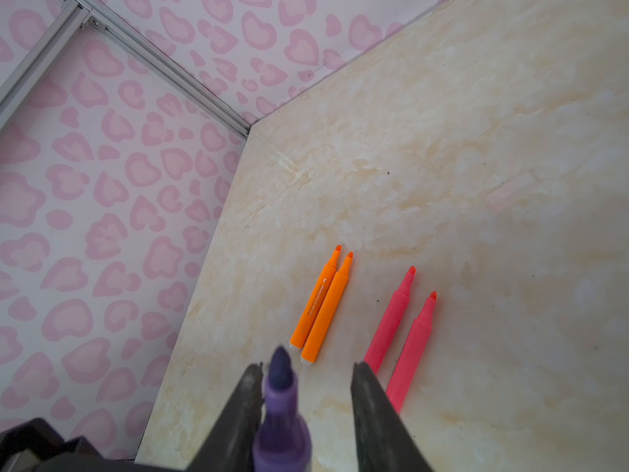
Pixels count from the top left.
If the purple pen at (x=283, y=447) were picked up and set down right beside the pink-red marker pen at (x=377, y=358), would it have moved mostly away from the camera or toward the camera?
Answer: away from the camera
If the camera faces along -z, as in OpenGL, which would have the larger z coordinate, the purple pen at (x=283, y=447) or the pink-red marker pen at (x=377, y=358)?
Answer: the purple pen
